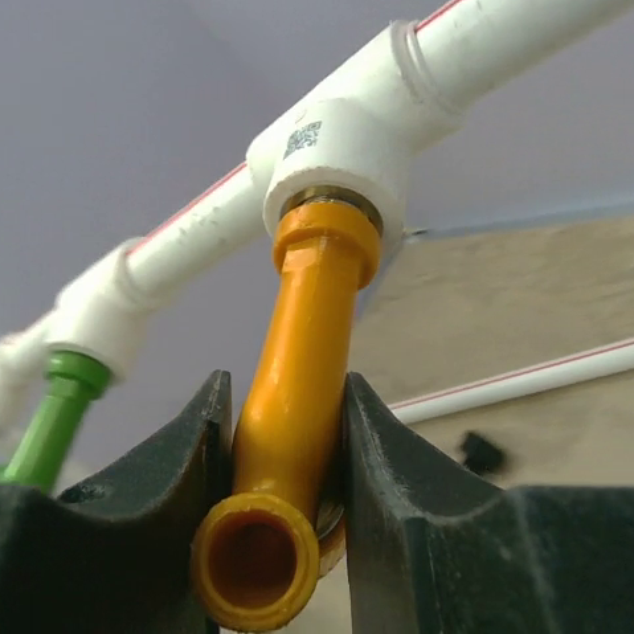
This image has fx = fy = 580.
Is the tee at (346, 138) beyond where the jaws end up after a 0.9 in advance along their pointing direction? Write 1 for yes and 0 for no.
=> 1
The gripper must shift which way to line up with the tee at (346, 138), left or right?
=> right
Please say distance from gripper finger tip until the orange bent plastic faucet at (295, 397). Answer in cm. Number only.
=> 3.6
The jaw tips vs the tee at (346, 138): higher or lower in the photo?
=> lower
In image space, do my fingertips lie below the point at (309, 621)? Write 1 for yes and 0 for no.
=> 0
